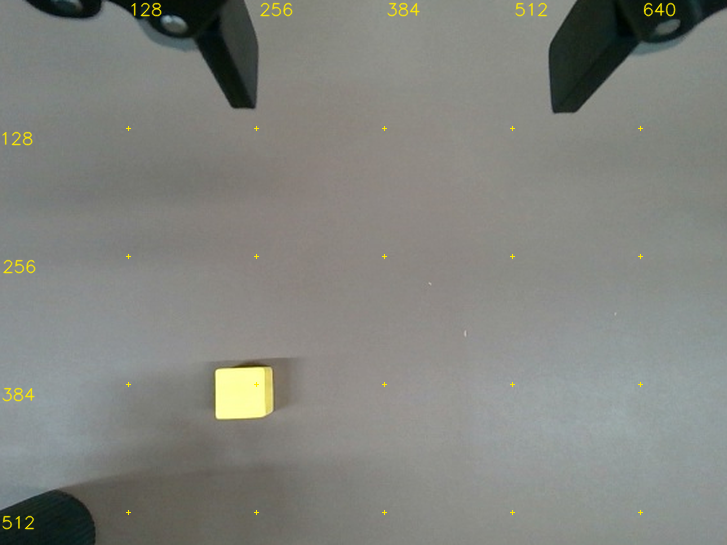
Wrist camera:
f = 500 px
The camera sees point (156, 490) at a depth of 52 cm.
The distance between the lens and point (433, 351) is 55 cm.
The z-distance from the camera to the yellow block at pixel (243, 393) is 49 cm.
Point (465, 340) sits 55 cm from the camera.
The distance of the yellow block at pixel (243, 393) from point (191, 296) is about 13 cm.
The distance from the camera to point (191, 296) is 56 cm.
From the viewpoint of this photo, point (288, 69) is 60 cm away.
